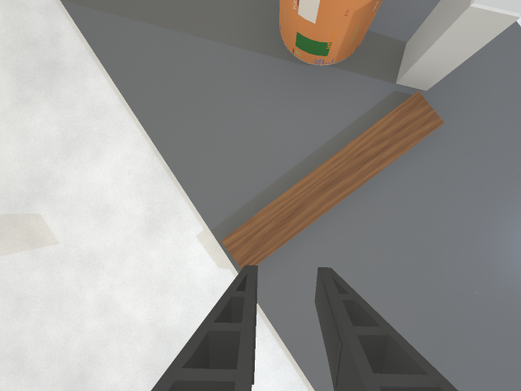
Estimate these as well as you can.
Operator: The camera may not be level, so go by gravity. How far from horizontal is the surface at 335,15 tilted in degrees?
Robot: 90°
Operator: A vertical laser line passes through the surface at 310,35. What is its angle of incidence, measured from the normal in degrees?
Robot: 90°
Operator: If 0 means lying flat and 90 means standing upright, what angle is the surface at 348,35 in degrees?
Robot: 90°
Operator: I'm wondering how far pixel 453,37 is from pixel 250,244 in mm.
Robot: 143 mm
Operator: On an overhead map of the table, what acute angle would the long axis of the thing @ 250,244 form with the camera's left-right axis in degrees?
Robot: 37°
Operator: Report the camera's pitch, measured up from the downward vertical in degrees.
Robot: 4°
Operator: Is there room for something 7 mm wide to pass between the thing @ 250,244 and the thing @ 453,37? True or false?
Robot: False
